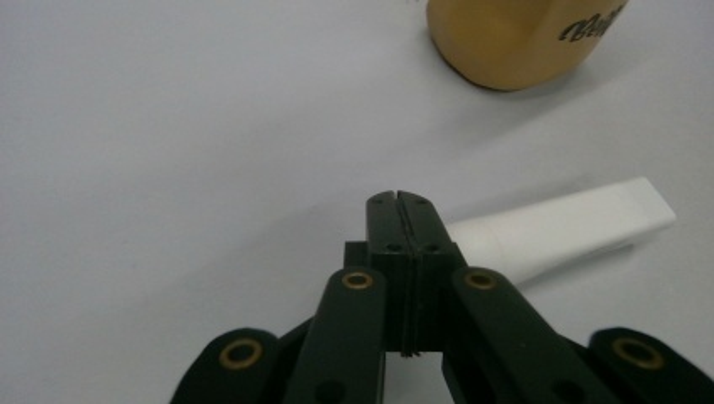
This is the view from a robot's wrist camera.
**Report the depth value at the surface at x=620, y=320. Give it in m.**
0.120

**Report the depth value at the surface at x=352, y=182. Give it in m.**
0.138

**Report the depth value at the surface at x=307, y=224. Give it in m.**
0.128

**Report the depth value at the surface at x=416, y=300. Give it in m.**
0.077

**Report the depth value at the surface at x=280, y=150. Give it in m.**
0.143

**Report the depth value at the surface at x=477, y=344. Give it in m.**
0.060

